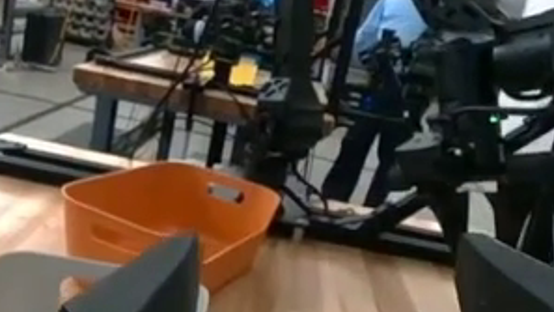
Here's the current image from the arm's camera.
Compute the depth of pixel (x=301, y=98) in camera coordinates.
747 millimetres
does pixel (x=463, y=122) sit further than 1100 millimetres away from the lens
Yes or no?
no
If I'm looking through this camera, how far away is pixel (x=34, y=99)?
4244 millimetres
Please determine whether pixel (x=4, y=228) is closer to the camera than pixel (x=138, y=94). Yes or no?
yes
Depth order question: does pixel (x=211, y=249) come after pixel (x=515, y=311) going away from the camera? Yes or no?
yes
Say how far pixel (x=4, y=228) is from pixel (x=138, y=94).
1213 millimetres
